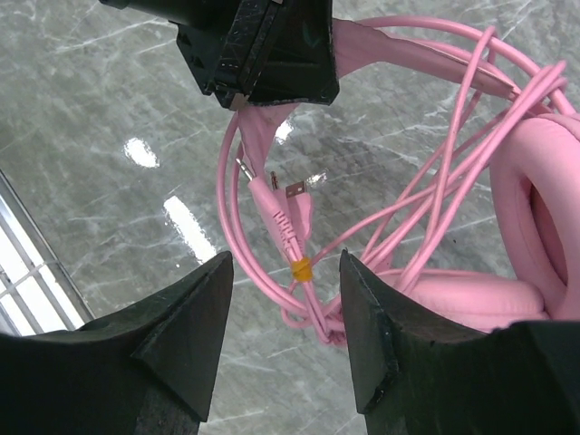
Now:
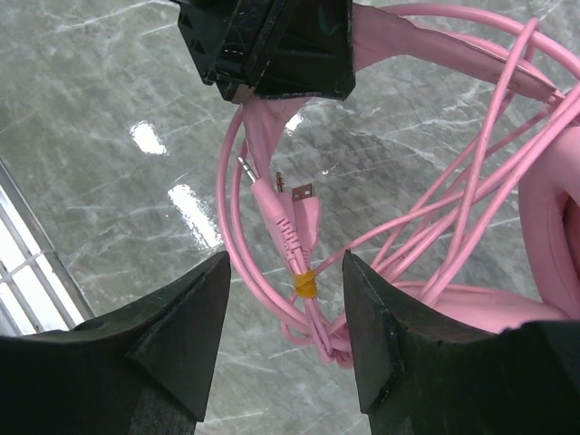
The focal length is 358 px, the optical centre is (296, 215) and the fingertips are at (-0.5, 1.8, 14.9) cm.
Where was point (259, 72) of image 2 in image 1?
[252, 83]
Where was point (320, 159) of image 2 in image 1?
[310, 166]
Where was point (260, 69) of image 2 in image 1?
[252, 79]
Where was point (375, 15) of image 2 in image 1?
[353, 28]
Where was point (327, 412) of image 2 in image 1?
[325, 408]
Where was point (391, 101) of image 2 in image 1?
[376, 108]
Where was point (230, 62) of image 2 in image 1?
[227, 74]
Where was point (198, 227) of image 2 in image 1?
[195, 234]
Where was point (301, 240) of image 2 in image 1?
[295, 230]
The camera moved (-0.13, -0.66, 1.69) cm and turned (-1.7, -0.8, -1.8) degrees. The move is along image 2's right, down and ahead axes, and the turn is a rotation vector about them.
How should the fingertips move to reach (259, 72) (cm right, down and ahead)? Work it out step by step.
Match in image 1: (252, 83)
Lens distortion: small
With the camera's turn undone = (252, 83) rotated by (1.7, 0.8, 1.8) degrees = (261, 70)
Disparity in x = 261 - 259 = 2 px, too small to triangulate
Depth ≈ 14.3 cm
Right of the camera = (x - centre x) * depth / focal length = (259 - 296) * 14.3 / 358 = -1.5 cm
Down from the camera = (y - centre y) * depth / focal length = (72 - 215) * 14.3 / 358 = -5.7 cm
From the fingertips = (right, down, depth) - fingertips = (-1.5, -5.7, 14.3) - (-0.5, 1.8, 14.9) = (-1.0, -7.5, -0.6) cm
If I closed now, would that point be between the fingertips? no
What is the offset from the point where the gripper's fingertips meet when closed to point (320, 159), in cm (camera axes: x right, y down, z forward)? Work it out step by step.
Match in image 1: (310, 166)
Lens distortion: small
With the camera's turn undone = (310, 166) rotated by (1.7, 0.8, 1.8) degrees = (317, 156)
Disparity in x = 317 - 320 = -3 px, too small to triangulate
Depth ≈ 33.7 cm
Right of the camera = (x - centre x) * depth / focal length = (320 - 296) * 33.7 / 358 = 2.3 cm
Down from the camera = (y - centre y) * depth / focal length = (159 - 215) * 33.7 / 358 = -5.3 cm
From the fingertips = (right, down, depth) - fingertips = (2.3, -5.3, 33.7) - (-0.5, 1.8, 14.9) = (2.8, -7.1, 18.8) cm
If I closed now, would that point be between the fingertips? no
